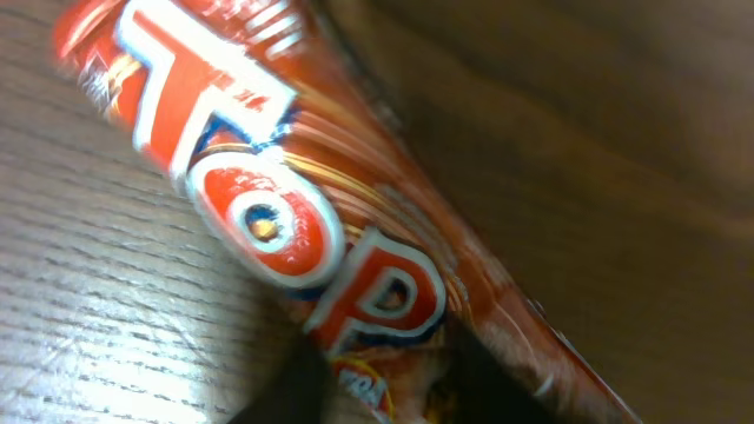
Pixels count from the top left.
Relative move from jaws to the wrapper near <216, 74>?

left by 2.8cm; up by 6.5cm; forward by 0.1cm

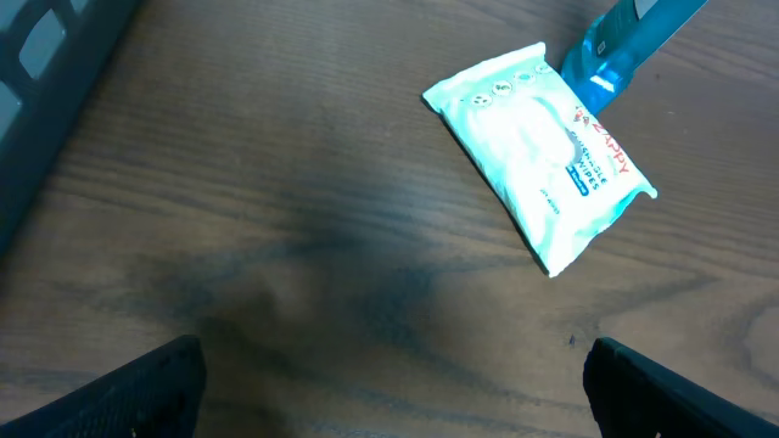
Relative move from jaws to the bottle near <634, 29>?

right by 13.4cm; up by 7.1cm; forward by 17.0cm

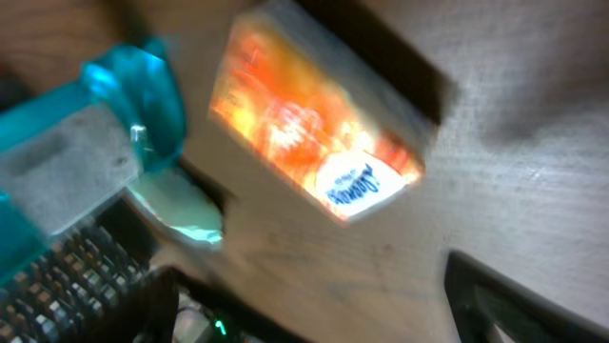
Relative move from jaws to the orange foil packet near <282, 104>?

left by 0.6cm; up by 4.9cm; forward by 2.7cm

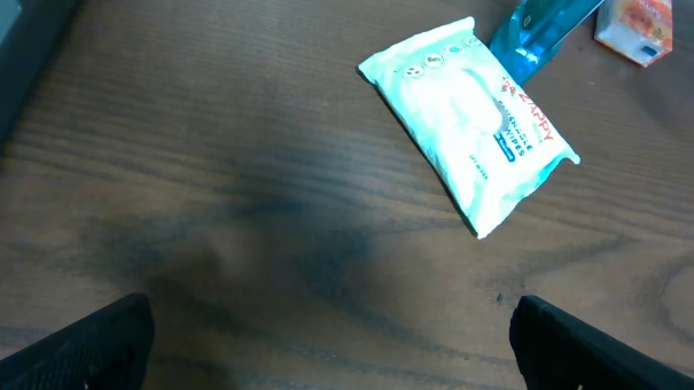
Relative move from jaws to the orange foil packet near <633, 30>?

right by 24.4cm; up by 5.3cm; forward by 25.0cm

